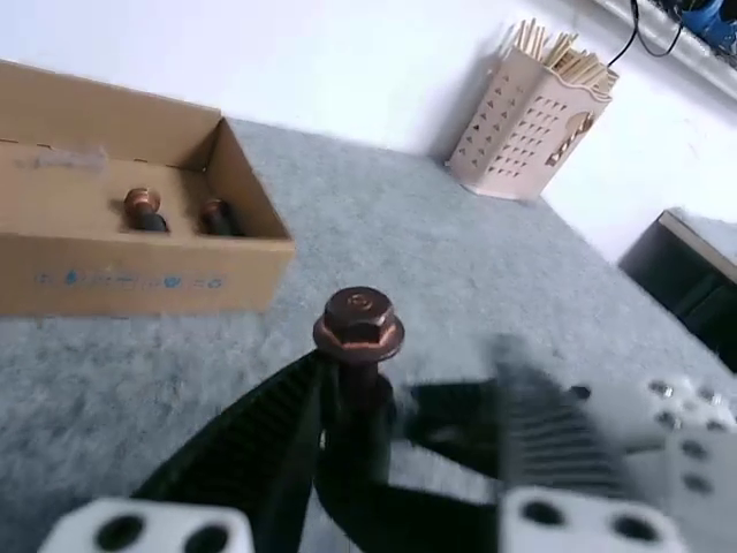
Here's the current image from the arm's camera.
[request] If you stretched a string from pixel 476,341 straight to pixel 160,516, how long would it be? Tell me briefly.
[reply] 31.7 cm or so.
[request] If you stretched a string from pixel 608,25 straight to pixel 545,164, how long would it be? Tell me briefly.
[reply] 19.1 cm or so.
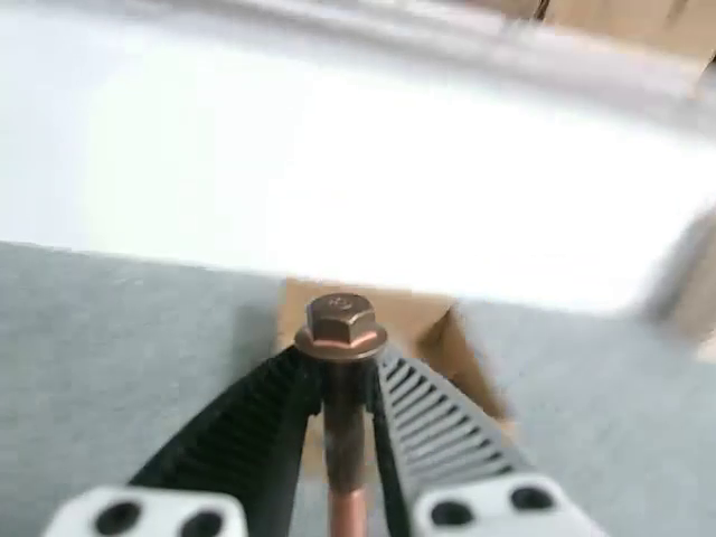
[request] If you stretched a string from pixel 641,93 straight to pixel 691,378, how long would it be? Tell me briefly.
[reply] 28.6 cm or so.
[request] If you stretched a string from pixel 5,148 straight to pixel 200,213, how long would it be? Tell me briefly.
[reply] 16.7 cm or so.
